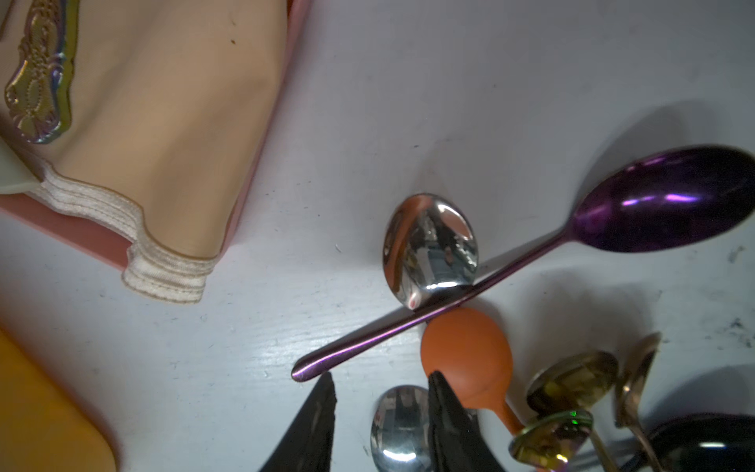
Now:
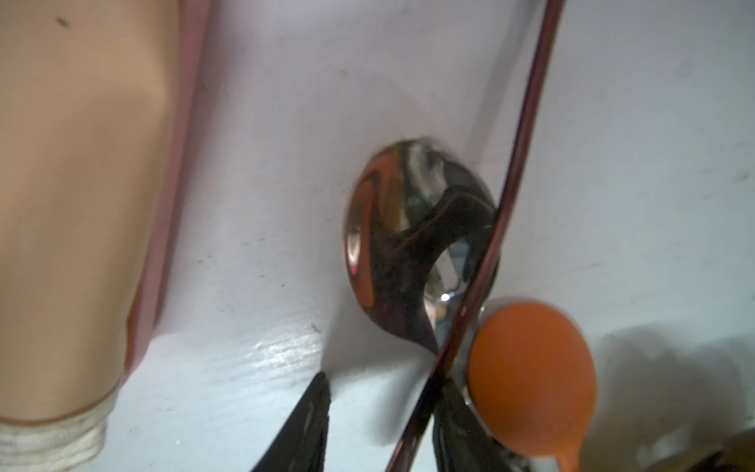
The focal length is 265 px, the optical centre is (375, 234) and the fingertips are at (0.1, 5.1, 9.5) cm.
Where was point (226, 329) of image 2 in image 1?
[277, 245]
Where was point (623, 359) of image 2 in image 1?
[554, 292]
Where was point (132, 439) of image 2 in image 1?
[201, 324]
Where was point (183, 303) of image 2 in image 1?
[252, 223]
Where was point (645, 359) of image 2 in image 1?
[569, 299]
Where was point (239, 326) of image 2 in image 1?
[286, 243]
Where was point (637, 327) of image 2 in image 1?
[563, 269]
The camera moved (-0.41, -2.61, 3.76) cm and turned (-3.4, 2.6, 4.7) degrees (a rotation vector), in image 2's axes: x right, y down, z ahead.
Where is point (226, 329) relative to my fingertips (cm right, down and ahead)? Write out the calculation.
Same point in image 1: (277, 245)
Lens distortion: small
With the camera's turn undone = (277, 245) rotated by (3.4, -2.6, -4.7) degrees = (264, 238)
Parallax in y = 238 - 329 = -91 px
Pixels from centre = 238 - 234 = 4 px
Depth = (focal length * move down - pixels from centre * move ahead) / parallax = (265 * (-2.61) - 4 * 3.76) / (-91) = (-691.65 - 15.04) / (-91) = -706.69 / (-91) = 7.8 cm
Right of the camera ~ -4.4 cm
Down from the camera ~ 2.6 cm
From the fingertips = (right, down, depth) - fingertips = (-4.4, 2.6, 7.8) - (0.1, 5.1, 9.5) = (-4.5, -2.5, -1.7) cm
Between the fingers? no
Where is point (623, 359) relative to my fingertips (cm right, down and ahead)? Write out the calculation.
Same point in image 1: (554, 292)
Lens distortion: small
With the camera's turn undone = (554, 292) rotated by (3.4, -2.6, -4.7) degrees = (539, 261)
Parallax in y = 261 - 359 = -98 px
Pixels from centre = 261 - 234 = 27 px
Depth = (focal length * move down - pixels from centre * move ahead) / parallax = (265 * (-2.61) - 27 * 3.76) / (-98) = (-691.65 - 101.52) / (-98) = -793.17 / (-98) = 8.1 cm
Right of the camera ~ 7.6 cm
Down from the camera ~ 3.6 cm
From the fingertips = (right, down, depth) - fingertips = (7.6, 3.6, 8.1) - (0.1, 5.1, 9.5) = (7.5, -1.5, -1.4) cm
Between the fingers? no
